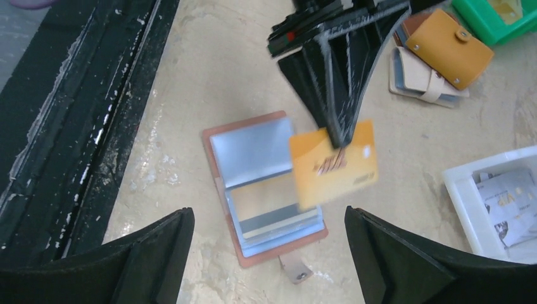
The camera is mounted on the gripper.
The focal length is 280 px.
**Relative to the tan-gold credit card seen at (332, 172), which way is the card holder seen at (442, 44) in the photo: right or left?
[1] right [2] left**
1

**Looking at the tan-gold credit card, would the card holder seen at (442, 44) have to come closer to the camera or go farther from it to end up there?
[1] closer [2] farther**
1

**Does the card holder seen at (442, 44) come in wider than 0.041 m?
[1] Yes [2] No**
1

**As the frame is displayed, does the tan-gold credit card sit down or up from the card holder seen at (442, 44)?
[1] down [2] up**
1

